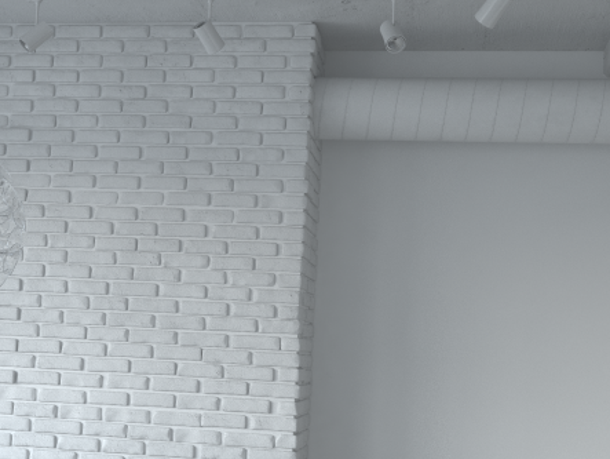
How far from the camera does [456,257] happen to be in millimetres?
6366

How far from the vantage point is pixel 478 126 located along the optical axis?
5.98m

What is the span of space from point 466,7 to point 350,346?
6.01 ft

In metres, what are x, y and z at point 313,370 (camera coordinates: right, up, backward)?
(0.04, -0.73, -6.39)

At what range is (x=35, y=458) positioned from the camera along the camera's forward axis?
5901mm

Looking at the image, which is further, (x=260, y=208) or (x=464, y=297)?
(x=464, y=297)

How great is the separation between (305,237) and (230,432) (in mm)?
996

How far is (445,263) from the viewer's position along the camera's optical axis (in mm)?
6371

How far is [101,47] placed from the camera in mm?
6085

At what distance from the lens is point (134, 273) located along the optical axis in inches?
234

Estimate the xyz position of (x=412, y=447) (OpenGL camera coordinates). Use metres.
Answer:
(0.54, -1.11, -6.29)

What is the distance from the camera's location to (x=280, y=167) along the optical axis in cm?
592

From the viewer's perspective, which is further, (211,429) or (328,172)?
(328,172)

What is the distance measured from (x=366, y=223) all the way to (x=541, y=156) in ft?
3.10

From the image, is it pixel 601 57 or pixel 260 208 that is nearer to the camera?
pixel 260 208

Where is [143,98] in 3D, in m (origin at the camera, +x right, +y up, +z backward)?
(-0.80, 0.65, -6.05)

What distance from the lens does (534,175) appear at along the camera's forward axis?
637 centimetres

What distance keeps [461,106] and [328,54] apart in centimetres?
93

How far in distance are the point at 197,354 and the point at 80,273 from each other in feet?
2.35

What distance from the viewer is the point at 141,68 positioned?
239 inches

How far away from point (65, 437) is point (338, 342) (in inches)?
58.8
